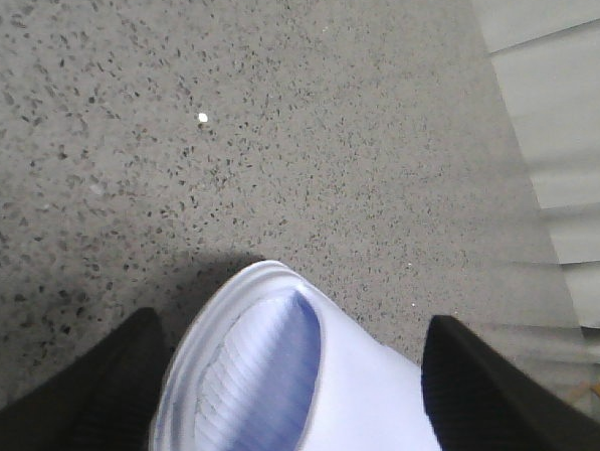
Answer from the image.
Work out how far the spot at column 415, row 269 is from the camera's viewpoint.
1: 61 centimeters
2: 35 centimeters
2: 35 centimeters
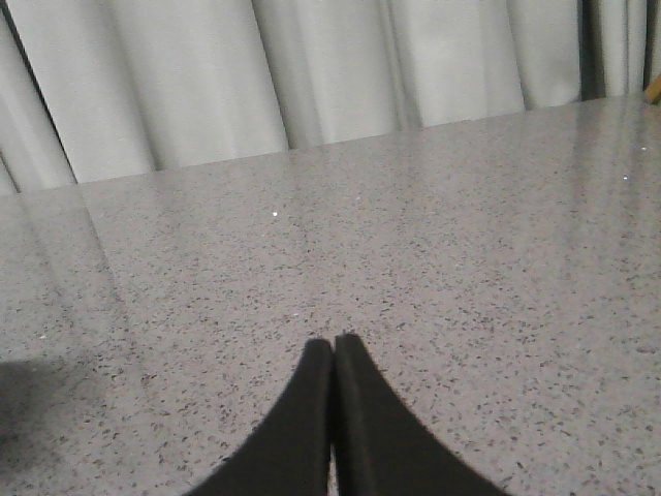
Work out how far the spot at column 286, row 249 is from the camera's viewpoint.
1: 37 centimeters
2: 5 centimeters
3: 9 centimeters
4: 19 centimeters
1: 37 centimeters
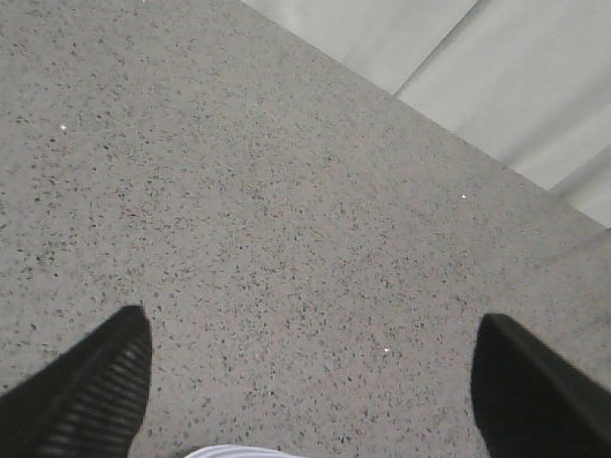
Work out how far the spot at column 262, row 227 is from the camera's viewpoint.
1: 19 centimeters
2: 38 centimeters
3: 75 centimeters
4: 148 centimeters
2: 38 centimeters
